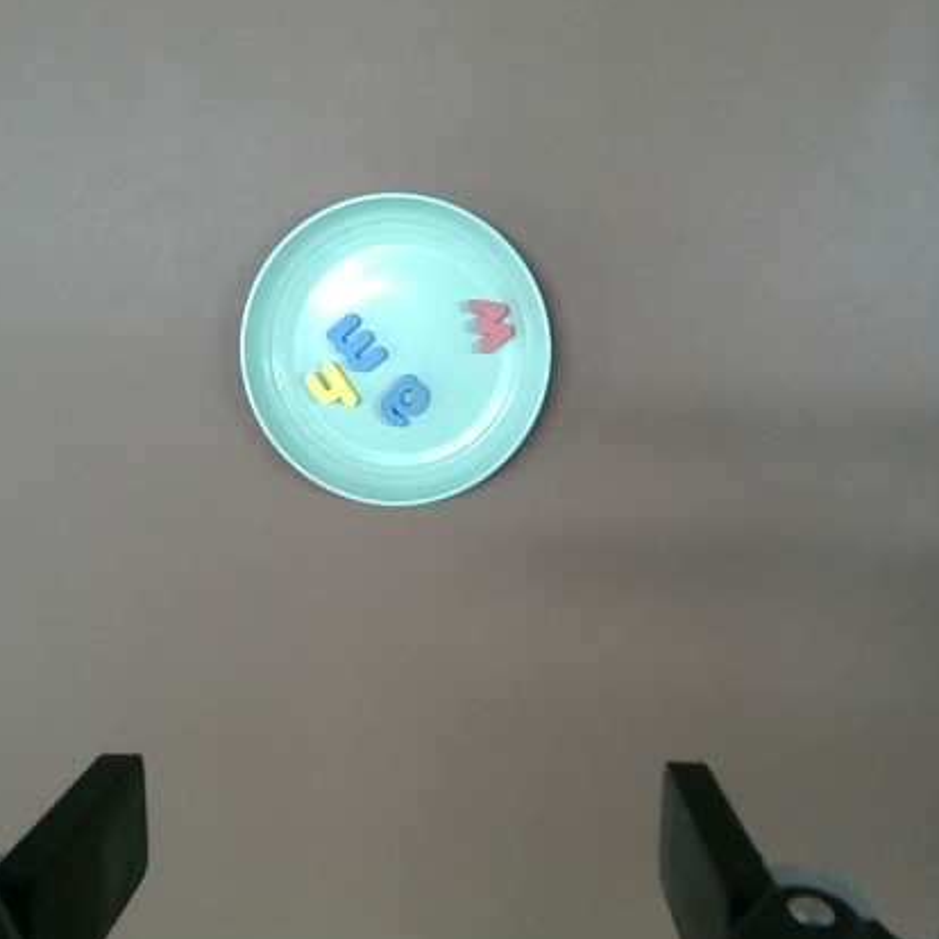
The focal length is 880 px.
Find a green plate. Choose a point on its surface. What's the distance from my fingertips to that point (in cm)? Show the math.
Where the fingertips would meet: at (405, 804), depth ~ 16.4 cm
Green plate: at (293, 409), depth ~ 58.3 cm
Ahead = object depth - fingertip depth = 58.3 - 16.4 = 41.9 cm
Right of the fingertips ~ -10.0 cm
Down from the fingertips ~ -10.4 cm
Total distance = sqrt(ahead**2 + right**2 + down**2) = sqrt(41.9**2 + (-10.0)**2 + (-10.4)**2) = 44.3 cm
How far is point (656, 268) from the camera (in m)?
0.578
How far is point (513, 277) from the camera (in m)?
0.560
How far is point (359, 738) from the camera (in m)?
0.639
